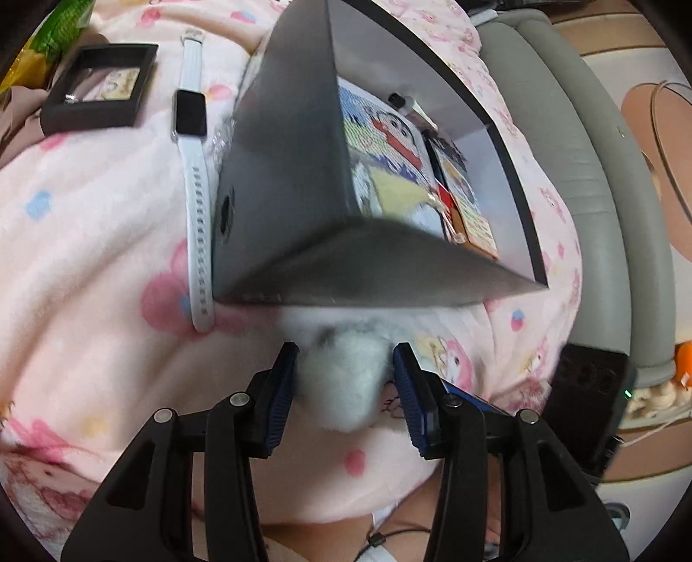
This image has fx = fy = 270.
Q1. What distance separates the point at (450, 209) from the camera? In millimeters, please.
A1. It's 208 mm away.

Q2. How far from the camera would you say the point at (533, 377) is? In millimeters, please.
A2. Somewhere near 324 mm.

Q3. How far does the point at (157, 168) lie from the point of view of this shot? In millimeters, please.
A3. That's 102 mm.

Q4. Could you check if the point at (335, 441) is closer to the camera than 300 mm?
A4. yep

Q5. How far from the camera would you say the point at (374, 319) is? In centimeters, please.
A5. It's 18.0 cm away.

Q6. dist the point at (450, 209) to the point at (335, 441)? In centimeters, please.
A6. They're about 19.5 cm apart.

